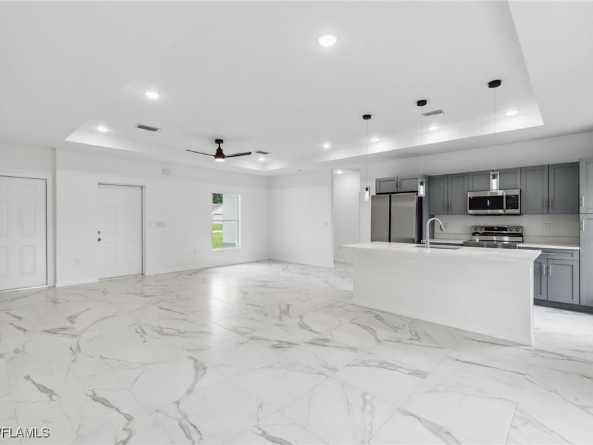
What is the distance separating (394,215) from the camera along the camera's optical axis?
19.5 feet

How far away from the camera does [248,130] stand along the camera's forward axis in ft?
17.2

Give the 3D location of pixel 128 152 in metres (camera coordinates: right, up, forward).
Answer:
(-3.12, 1.31, 6.17)

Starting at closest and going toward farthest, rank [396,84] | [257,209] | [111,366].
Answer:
[111,366], [396,84], [257,209]

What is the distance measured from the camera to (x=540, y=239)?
190 inches

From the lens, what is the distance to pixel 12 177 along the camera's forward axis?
220 inches

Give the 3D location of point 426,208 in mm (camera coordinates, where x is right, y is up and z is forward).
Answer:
(2389, 256, 5776)

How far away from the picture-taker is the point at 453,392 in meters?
2.26

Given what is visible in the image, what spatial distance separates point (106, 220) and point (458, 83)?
6.57m

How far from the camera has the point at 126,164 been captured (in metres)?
6.78

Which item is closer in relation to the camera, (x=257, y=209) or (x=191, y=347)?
(x=191, y=347)

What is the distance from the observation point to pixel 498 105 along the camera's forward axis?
155 inches

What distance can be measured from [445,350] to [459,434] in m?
1.27

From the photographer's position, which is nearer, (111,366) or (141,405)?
(141,405)

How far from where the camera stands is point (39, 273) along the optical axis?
585 cm

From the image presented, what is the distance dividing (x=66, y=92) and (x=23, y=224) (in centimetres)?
351

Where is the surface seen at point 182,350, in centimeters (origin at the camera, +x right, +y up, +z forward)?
(-107, -121, 310)

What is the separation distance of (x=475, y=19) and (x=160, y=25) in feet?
7.15

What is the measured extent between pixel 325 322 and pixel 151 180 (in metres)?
5.24

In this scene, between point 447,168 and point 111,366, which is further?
point 447,168

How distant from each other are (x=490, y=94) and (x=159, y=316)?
4.79 meters

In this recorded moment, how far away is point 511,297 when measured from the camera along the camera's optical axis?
10.6ft

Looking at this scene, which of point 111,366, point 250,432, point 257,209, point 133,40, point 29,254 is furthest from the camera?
point 257,209
